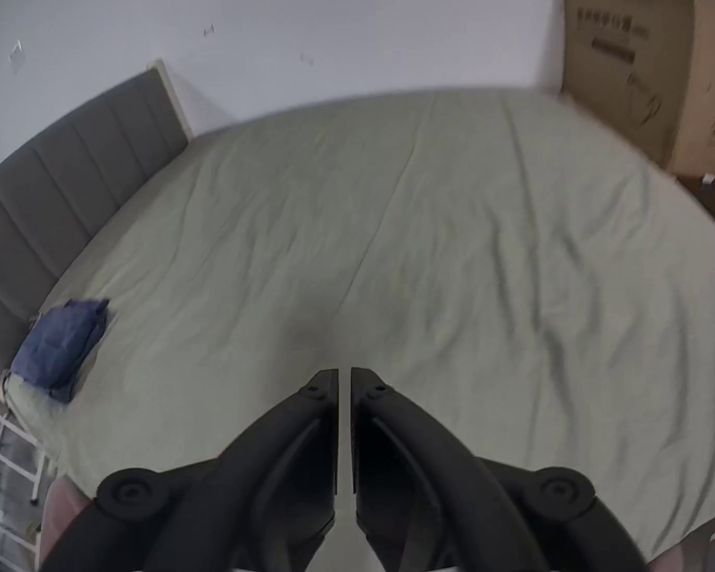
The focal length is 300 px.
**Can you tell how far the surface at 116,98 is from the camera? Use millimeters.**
Close to 616 millimeters.

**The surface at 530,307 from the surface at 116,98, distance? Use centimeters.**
It comes to 120.5 centimeters.

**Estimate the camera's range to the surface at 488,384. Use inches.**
That's 9.9 inches.

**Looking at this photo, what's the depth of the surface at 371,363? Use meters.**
0.290 meters from the camera.

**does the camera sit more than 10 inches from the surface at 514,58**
yes

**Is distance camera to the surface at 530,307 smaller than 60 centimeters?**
yes

